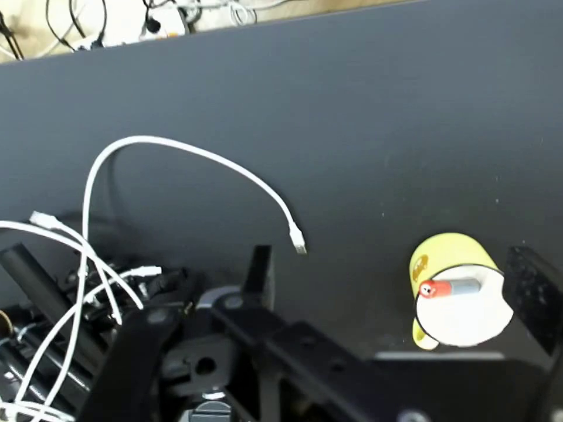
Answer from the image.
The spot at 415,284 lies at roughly 16.9 inches from the camera.
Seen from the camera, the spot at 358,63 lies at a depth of 16.4 inches.
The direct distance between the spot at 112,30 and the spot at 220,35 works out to 35.6 inches.
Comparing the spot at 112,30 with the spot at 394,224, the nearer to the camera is the spot at 394,224.
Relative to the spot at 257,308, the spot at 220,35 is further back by 12.4 inches.
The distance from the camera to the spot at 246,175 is 18.5 inches.
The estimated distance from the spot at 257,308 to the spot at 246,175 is 14.3 inches.
